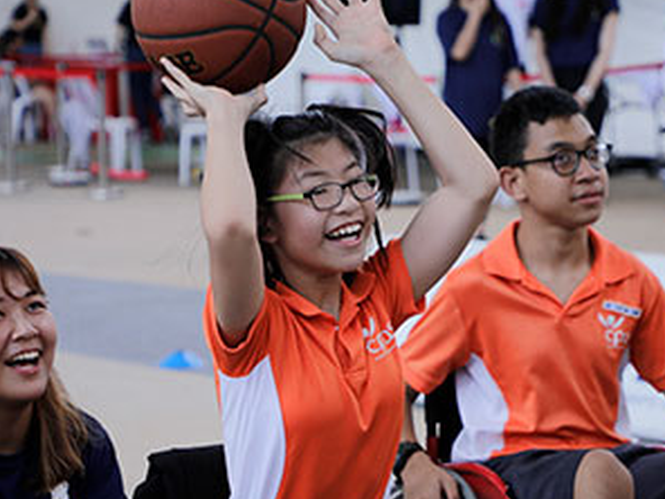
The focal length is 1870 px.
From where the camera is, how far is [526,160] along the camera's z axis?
13.8 feet

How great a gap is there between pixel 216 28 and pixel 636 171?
15.4 metres

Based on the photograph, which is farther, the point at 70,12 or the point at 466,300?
the point at 70,12

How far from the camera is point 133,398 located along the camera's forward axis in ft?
24.8

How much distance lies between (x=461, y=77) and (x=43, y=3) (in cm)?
1034

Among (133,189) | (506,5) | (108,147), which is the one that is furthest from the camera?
(108,147)

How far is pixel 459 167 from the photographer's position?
3.28 m

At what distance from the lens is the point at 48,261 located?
1180 cm

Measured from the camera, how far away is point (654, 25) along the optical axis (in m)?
18.9

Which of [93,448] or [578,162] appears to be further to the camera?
[578,162]

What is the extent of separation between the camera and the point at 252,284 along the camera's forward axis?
292 centimetres

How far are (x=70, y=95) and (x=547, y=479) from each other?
47.4 feet

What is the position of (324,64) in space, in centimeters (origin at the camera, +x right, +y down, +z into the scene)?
(-8, -192, 1948)

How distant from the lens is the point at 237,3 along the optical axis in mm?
3295

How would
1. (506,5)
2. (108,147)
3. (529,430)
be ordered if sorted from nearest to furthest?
(529,430), (506,5), (108,147)

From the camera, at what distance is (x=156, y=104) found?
21.3 m

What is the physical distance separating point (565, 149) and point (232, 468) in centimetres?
146

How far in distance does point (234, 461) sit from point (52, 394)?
0.52m

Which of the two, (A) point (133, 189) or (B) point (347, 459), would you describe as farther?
(A) point (133, 189)

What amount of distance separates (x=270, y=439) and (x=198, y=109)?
54 centimetres

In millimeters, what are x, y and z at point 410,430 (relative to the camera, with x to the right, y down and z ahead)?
(166, 387, 4003)

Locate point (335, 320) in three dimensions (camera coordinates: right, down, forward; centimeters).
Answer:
(1, 12, 316)

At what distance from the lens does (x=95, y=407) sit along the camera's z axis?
7.40 m
